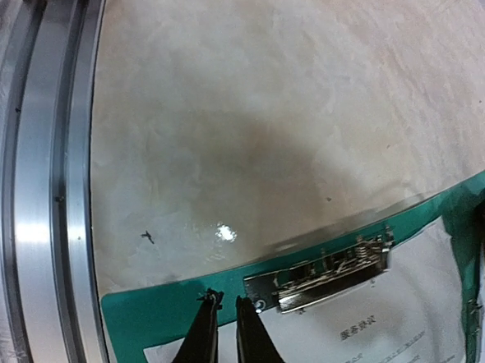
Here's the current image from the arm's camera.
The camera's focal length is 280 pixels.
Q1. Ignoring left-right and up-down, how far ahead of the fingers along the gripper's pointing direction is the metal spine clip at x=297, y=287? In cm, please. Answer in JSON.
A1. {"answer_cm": 3.1}

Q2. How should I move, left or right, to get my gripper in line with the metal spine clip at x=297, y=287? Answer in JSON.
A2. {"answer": "right"}

